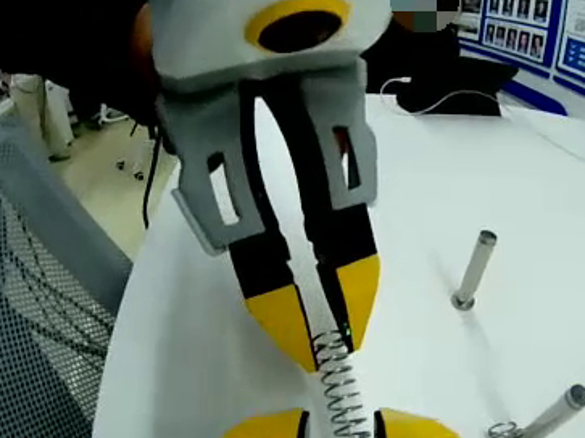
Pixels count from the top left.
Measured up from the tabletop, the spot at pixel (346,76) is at 14.0 cm.
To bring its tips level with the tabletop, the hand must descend 3.9 cm.
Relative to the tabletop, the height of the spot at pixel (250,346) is 0.0 cm.
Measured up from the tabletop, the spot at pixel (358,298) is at 5.8 cm.
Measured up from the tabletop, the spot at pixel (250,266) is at 8.1 cm.
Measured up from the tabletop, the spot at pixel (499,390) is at 0.0 cm.
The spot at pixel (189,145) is 12.3 cm above the tabletop.
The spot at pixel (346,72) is 14.2 cm above the tabletop.
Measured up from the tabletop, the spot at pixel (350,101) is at 13.1 cm.
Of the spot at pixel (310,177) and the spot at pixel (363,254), the spot at pixel (310,177) is higher.
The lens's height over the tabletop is 16.6 cm.
